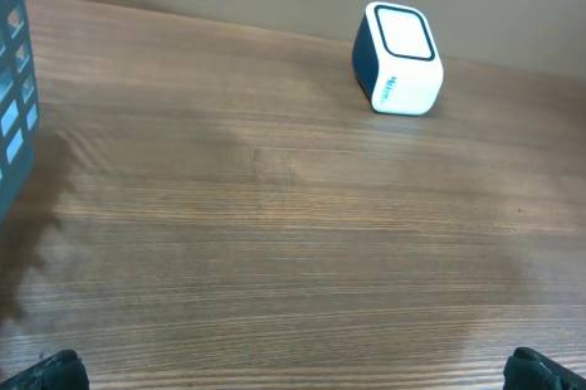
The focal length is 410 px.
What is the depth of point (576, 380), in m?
0.076
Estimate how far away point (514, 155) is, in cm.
51.1
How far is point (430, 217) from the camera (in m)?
0.396
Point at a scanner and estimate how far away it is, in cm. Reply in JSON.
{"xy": [399, 59], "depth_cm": 46.7}
